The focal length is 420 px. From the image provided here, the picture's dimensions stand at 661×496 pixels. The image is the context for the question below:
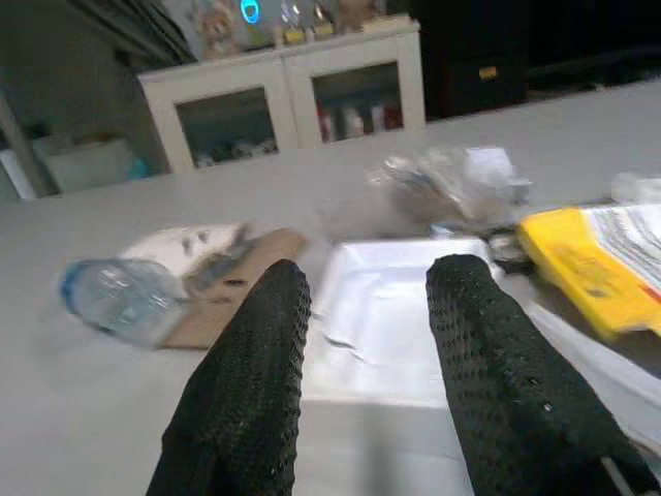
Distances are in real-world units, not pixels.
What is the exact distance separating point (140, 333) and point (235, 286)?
0.08 metres

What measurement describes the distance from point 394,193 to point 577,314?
0.14 metres

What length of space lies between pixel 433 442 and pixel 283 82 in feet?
3.51

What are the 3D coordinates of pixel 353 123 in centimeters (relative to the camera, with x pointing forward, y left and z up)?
(121.8, -5.4, 36.2)

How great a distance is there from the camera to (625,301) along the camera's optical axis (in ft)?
0.68

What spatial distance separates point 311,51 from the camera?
1.07m

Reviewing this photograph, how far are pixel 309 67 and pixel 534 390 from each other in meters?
1.15

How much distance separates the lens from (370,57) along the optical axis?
3.618 ft

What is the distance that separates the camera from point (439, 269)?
9.2 centimetres

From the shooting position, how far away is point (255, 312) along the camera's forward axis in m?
0.08

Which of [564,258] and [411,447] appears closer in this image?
[411,447]

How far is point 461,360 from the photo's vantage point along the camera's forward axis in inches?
3.05

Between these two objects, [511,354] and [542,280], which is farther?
[542,280]

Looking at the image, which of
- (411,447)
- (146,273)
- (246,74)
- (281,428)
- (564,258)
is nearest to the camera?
(281,428)

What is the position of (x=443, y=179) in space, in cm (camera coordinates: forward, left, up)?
(30.5, -7.9, 5.0)

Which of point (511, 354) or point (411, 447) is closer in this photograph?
point (511, 354)

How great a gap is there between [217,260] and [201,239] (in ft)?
0.10

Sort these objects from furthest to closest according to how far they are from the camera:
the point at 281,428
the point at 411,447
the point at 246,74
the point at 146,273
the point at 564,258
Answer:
the point at 246,74 > the point at 146,273 > the point at 564,258 > the point at 411,447 > the point at 281,428

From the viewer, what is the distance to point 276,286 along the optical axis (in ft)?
0.28

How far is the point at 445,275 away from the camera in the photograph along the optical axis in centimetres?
8.8

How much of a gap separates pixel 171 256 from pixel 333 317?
0.613 ft

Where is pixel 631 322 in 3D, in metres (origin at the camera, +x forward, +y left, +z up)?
(0.189, -0.134, -0.034)

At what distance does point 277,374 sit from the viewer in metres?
0.07
